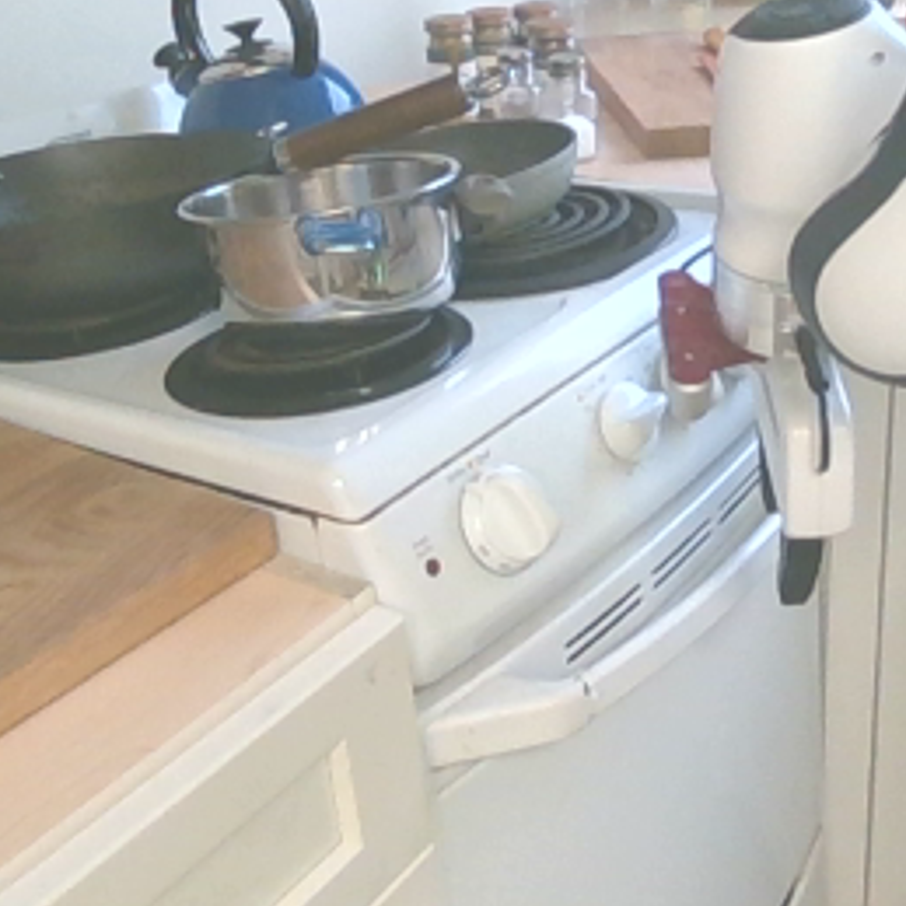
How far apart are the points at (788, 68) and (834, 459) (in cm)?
19.7
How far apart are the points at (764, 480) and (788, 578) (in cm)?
9.1
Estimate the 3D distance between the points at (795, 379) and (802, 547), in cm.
12.2
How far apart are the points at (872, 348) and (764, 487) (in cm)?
30.9
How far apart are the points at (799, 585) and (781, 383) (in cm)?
15.9
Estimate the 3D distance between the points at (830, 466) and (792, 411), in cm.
3.5
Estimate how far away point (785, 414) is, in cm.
69.2
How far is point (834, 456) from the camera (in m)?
0.694
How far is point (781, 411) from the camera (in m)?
0.694
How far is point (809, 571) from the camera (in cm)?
79.9
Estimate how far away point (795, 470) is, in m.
0.697
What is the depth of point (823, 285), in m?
0.589
